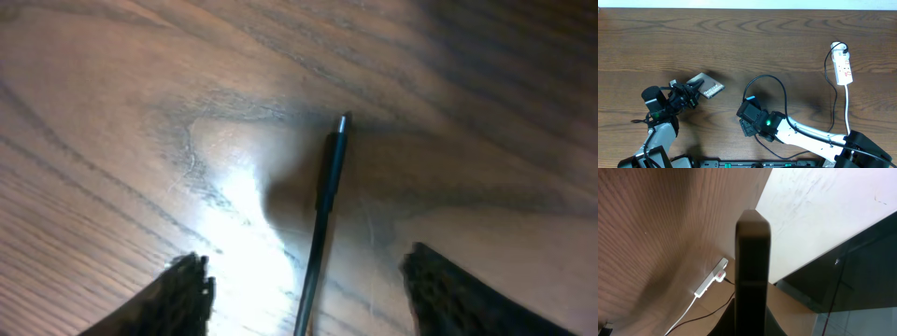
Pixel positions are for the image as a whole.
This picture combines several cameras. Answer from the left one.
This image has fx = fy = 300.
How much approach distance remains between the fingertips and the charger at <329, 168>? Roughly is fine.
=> 0.04m
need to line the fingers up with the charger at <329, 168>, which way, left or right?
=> right
